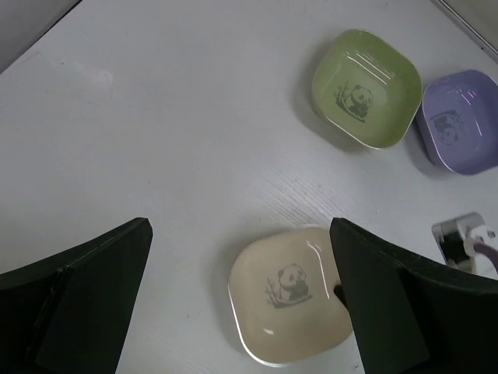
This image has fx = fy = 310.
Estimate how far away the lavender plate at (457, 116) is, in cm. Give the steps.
True span ≈ 14.0 cm
Edge pixels: (457, 73), (457, 172)
Apparent span = 172 - 73 = 99 px
Depth = focal length * true span / apparent span = 310 * 14.0 / 99 = 43.8 cm
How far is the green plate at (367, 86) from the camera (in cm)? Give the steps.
True span ≈ 14.3 cm
Edge pixels: (323, 59), (412, 118)
Apparent span = sqrt((412 - 323)^2 + (118 - 59)^2) = 107 px
Depth = focal length * true span / apparent span = 310 * 14.3 / 107 = 41.4 cm
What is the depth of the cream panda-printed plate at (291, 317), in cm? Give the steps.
True span ≈ 15.0 cm
Edge pixels: (272, 236), (302, 358)
Apparent span = sqrt((302 - 272)^2 + (358 - 236)^2) = 126 px
Depth = focal length * true span / apparent span = 310 * 15.0 / 126 = 36.9 cm
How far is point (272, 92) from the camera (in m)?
0.396
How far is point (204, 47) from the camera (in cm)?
38.4
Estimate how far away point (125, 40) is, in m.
0.364
